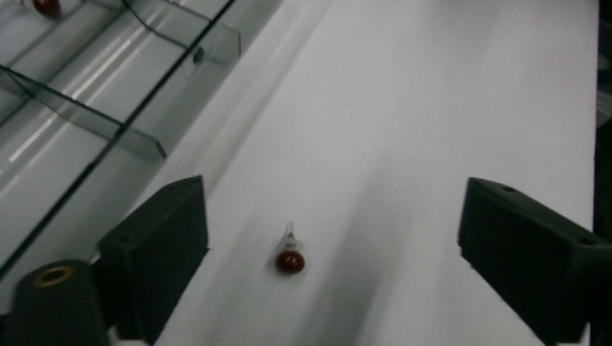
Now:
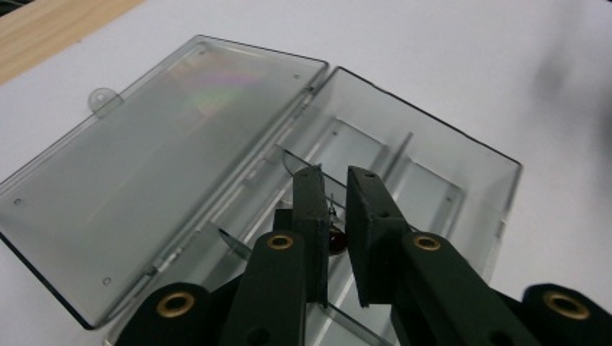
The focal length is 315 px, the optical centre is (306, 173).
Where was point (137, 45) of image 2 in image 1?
out of view
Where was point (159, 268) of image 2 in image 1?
out of view
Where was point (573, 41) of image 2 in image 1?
out of view
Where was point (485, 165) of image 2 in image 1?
out of view
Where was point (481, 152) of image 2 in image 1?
out of view
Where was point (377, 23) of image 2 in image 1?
out of view
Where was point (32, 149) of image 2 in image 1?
out of view
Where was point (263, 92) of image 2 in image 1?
out of view
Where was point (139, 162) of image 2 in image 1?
out of view
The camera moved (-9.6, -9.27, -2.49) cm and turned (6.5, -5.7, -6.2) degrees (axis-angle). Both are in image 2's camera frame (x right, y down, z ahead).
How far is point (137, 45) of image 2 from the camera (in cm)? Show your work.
In image 1: out of view, so can't triangulate
Depth ≈ 24.9 cm
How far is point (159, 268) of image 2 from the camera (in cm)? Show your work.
In image 1: out of view, so can't triangulate
Depth ≈ 12.9 cm
